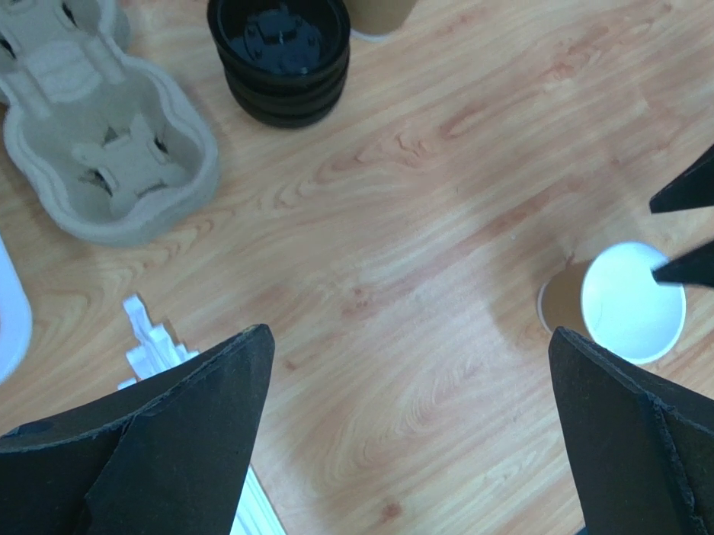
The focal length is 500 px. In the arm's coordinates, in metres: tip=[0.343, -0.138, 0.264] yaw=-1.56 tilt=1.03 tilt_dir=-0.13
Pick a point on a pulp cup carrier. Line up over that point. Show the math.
Pulp cup carrier: at (68, 114)
Going straight down, the gripper lands at: (341, 344)
Offset right in the picture ≈ -0.180 m
Offset up in the picture ≈ 0.141 m
Picture right, in the arm's axes = (cos(yaw), sin(yaw)) = (cos(-1.56), sin(-1.56)) = (0.011, -1.000)
Picture up, in the arm's axes = (-sin(yaw), cos(yaw)) = (1.000, 0.011)
Move = offset right × picture right + offset up × picture up = -0.180 × (0.011, -1.000) + 0.141 × (1.000, 0.011) = (0.139, 0.182) m
Goal = tip + move = (0.343, -0.138) + (0.139, 0.182) = (0.482, 0.044) m
Length of the move = √(0.139² + 0.182²) = 0.229 m
Already lined up (within 0.02 m)? 0.229 ≥ 0.02, so no
